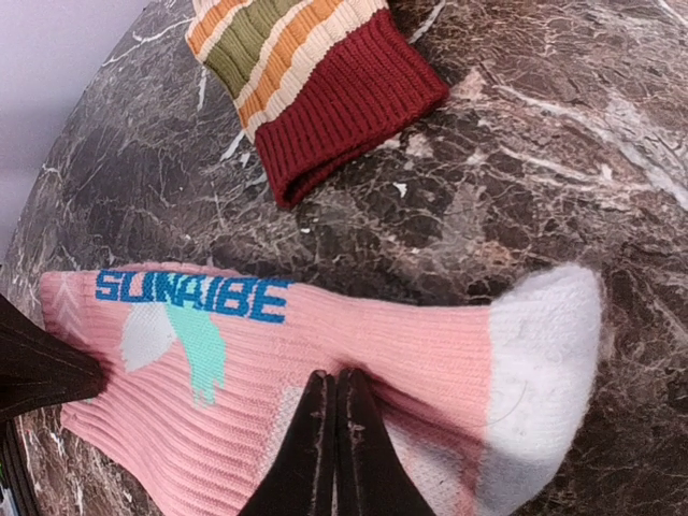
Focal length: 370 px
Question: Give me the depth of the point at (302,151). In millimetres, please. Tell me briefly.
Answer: The point at (302,151) sits about 123 mm away.

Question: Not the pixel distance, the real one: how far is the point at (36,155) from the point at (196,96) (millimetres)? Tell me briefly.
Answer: I get 413 mm.

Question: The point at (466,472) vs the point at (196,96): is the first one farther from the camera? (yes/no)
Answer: No.

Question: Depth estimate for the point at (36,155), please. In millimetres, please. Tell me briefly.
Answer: I'd estimate 405 mm.

